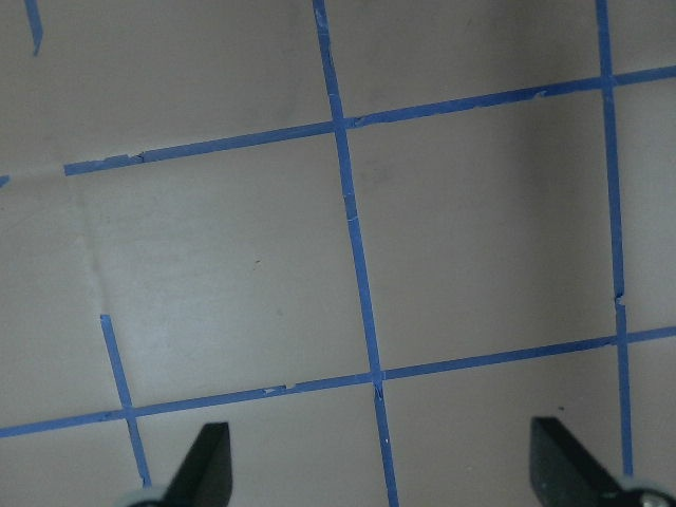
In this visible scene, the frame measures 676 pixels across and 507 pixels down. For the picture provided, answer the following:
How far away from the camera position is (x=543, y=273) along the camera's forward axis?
18.14 inches

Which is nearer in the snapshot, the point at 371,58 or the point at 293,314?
the point at 371,58

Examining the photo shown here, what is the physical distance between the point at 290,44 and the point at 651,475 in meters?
0.550

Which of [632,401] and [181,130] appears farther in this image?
[632,401]

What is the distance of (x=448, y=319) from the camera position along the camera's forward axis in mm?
469

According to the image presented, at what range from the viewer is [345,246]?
455 mm

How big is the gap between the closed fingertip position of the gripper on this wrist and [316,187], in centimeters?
31.0

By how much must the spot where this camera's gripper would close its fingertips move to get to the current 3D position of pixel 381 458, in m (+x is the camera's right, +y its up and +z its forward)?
(0.030, -0.149, 0.334)

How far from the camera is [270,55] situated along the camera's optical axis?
16.73 inches

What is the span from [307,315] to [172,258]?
0.448ft

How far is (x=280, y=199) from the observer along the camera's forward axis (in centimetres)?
44.7

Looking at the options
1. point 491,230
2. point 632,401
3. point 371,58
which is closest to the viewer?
point 371,58

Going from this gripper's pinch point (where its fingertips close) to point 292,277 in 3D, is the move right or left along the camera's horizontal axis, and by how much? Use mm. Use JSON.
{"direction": "left", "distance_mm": 57}

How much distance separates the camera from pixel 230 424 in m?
0.487

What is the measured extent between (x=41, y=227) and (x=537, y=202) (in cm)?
45.5

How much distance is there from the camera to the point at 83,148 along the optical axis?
43.8 cm

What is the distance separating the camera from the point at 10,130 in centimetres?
43.5

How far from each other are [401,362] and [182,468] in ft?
1.227

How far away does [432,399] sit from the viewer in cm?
48.3

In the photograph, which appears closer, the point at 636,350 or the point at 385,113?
the point at 385,113

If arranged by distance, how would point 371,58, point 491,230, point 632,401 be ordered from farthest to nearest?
1. point 632,401
2. point 491,230
3. point 371,58

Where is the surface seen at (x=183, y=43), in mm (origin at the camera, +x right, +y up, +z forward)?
(-135, 181, 423)

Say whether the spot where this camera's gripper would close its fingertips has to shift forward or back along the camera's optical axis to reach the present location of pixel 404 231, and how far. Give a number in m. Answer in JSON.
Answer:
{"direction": "forward", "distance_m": 0.293}

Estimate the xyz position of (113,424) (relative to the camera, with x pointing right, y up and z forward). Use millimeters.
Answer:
(-225, -169, 486)

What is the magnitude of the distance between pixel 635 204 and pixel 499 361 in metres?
0.192

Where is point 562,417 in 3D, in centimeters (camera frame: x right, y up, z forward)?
(22.1, -16.3, 48.7)

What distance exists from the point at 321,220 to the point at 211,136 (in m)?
0.122
